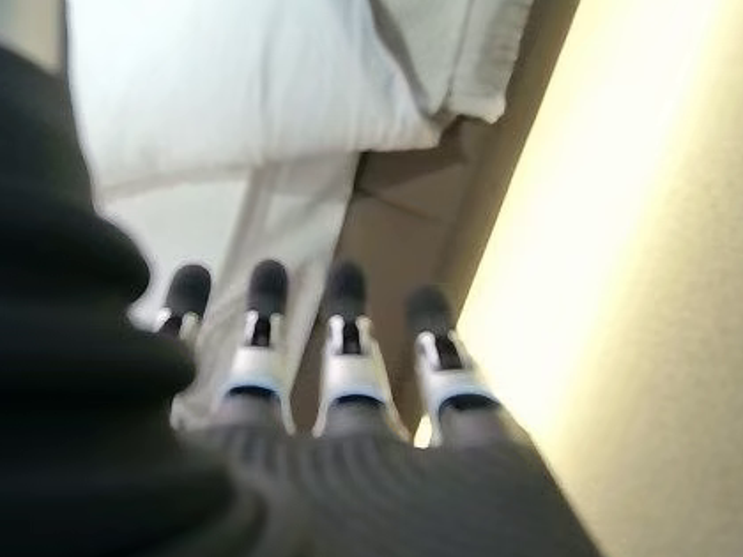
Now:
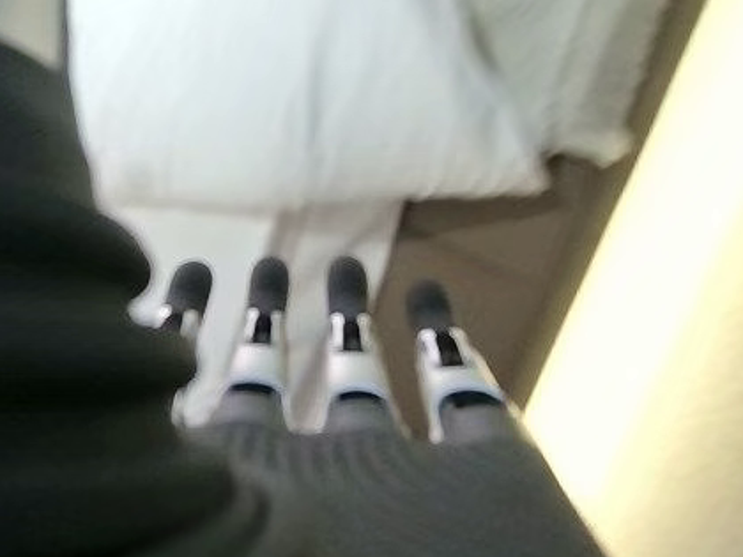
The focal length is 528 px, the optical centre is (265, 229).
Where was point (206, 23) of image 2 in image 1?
[191, 24]
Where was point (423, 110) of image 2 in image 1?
[343, 81]
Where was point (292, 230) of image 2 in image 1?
[264, 190]
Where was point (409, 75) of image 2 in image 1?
[332, 55]
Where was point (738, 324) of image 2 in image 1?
[635, 266]
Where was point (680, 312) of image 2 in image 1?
[591, 260]
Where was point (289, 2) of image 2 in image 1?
[247, 5]
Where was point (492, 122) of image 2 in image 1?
[395, 89]
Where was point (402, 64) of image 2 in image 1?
[326, 47]
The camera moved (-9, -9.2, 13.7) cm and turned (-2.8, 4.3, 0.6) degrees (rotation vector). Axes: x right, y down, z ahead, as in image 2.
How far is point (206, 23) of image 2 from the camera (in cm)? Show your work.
In image 1: (191, 24)
Lens distortion: small
With the camera's turn undone = (191, 24) rotated by (2.8, -4.3, -0.6) degrees = (146, -8)
Disparity in x = 146 - 206 = -60 px
Pixels from centre = 146 - 265 = -119 px
Depth = (focal length * move right - pixels from centre * move ahead) / disparity = (528 * (-9) - (-119) * 13.7) / (-60) = (-4752 - (-1630.3)) / (-60) = -3121.7 / (-60) = 52.0 cm
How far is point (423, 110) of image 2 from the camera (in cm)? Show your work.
In image 1: (343, 81)
Lens distortion: small
With the camera's turn undone = (343, 81) rotated by (2.8, -4.3, -0.6) degrees = (302, 53)
Disparity in x = 302 - 423 = -121 px
Pixels from centre = 302 - 265 = 37 px
Depth = (focal length * move right - pixels from centre * move ahead) / disparity = (528 * (-9) - 37 * 13.7) / (-121) = (-4752 - 506.9) / (-121) = -5258.9 / (-121) = 43.5 cm
